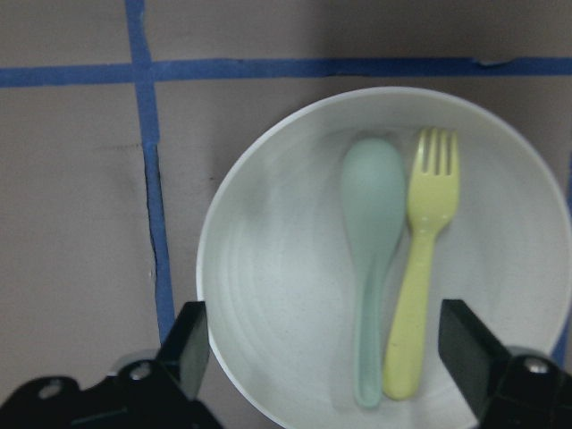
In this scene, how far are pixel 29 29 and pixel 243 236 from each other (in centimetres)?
15.0

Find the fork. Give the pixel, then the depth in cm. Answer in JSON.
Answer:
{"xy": [420, 269], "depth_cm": 23.0}

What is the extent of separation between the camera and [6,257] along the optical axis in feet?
0.771

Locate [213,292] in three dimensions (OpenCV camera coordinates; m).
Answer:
(-0.043, 0.042, 0.222)

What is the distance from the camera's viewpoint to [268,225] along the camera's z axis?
239mm

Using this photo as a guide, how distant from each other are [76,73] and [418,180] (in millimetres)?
186

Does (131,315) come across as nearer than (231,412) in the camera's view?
Yes

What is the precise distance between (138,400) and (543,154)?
0.243 metres

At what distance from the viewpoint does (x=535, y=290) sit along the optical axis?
23.0 cm

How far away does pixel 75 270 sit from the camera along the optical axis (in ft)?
0.783

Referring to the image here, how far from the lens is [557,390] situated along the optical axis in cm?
9.3

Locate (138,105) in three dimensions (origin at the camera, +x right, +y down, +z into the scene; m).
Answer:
(-0.082, -0.057, 0.221)

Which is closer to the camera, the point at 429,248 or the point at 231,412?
the point at 429,248

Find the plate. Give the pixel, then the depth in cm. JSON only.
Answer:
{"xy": [278, 296], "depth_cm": 24.3}

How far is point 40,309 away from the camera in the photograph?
0.243 metres

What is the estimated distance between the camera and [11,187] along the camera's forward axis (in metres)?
0.226

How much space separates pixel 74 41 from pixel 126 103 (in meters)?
0.038

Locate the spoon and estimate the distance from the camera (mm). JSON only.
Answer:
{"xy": [371, 232], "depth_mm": 226}

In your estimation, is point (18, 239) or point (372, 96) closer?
point (372, 96)

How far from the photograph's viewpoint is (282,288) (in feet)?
0.799
